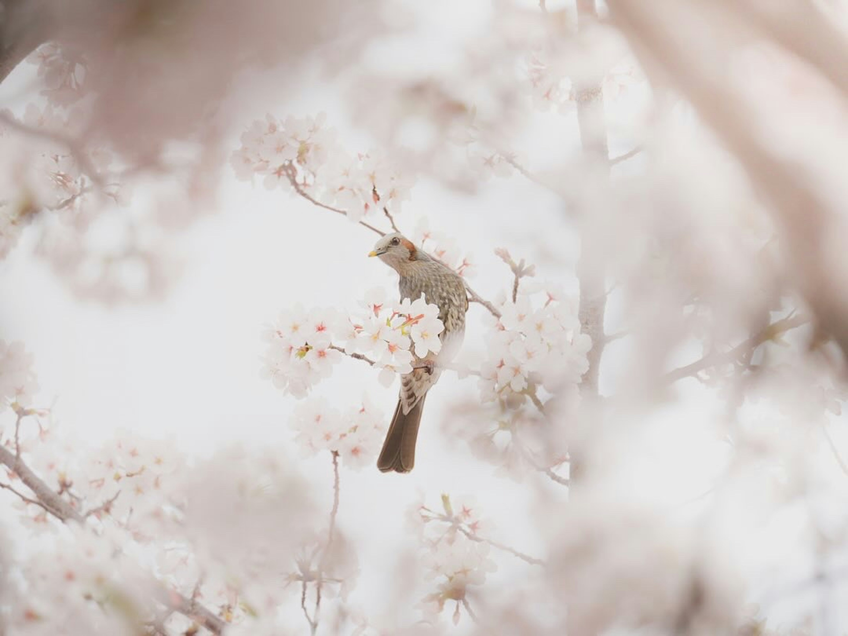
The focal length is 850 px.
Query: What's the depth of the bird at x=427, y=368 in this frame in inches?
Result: 35.9 inches.
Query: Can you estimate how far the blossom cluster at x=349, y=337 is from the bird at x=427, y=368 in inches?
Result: 6.2 inches.
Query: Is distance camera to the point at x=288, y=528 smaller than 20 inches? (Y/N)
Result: N.
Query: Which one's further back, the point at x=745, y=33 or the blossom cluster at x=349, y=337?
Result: The blossom cluster at x=349, y=337.
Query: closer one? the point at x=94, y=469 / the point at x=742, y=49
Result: The point at x=742, y=49.
